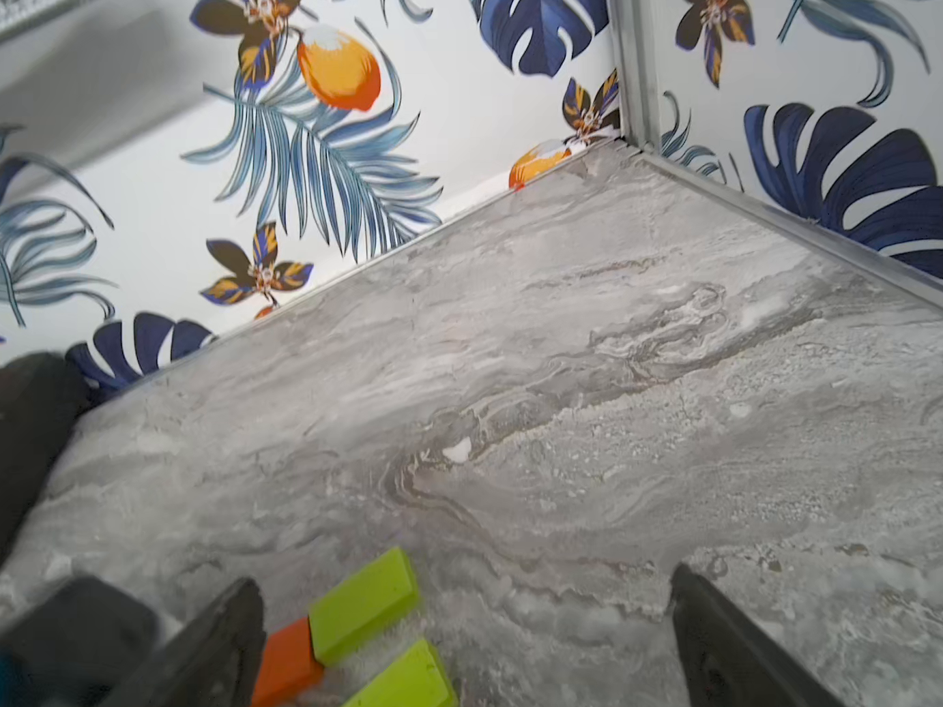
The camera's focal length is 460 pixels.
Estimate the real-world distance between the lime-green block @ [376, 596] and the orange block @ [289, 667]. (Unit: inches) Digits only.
2.2

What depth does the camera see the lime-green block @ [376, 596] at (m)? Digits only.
0.258

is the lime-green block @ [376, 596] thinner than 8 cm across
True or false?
True.

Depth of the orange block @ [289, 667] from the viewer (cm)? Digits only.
24.7

